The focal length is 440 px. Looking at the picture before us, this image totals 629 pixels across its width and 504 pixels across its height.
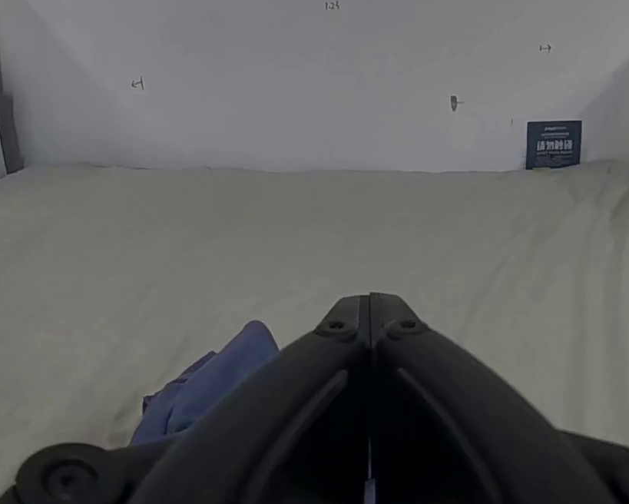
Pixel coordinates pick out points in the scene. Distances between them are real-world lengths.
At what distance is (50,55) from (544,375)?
1.66 metres

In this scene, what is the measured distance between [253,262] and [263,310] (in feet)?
0.46

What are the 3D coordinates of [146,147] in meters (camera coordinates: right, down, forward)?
(-0.561, -0.314, 1.354)

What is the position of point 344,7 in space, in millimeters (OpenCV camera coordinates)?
(73, -657, 1047)

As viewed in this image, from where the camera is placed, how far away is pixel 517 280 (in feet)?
2.03

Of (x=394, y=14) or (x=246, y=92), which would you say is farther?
(x=246, y=92)

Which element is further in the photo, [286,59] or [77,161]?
[77,161]

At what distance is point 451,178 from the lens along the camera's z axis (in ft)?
3.52

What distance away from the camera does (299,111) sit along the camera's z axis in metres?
1.21

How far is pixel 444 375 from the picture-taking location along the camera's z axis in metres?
0.08

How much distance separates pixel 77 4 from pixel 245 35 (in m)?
0.64

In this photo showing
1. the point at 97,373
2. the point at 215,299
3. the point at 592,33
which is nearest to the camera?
the point at 97,373

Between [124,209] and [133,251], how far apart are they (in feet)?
0.76

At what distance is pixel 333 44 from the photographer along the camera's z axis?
1103 mm

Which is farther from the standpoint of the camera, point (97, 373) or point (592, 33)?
point (592, 33)

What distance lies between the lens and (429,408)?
0.08 meters

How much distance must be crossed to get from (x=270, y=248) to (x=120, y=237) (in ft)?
1.06

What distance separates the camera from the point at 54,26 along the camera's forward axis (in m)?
1.22

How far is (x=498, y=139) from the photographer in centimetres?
114.8

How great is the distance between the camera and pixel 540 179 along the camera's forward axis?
0.99 m

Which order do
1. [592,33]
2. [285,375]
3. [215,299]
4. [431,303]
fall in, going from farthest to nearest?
[592,33], [215,299], [431,303], [285,375]

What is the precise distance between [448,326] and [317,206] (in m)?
0.49

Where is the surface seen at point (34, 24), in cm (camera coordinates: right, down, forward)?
(-105.2, -72.2, 122.9)
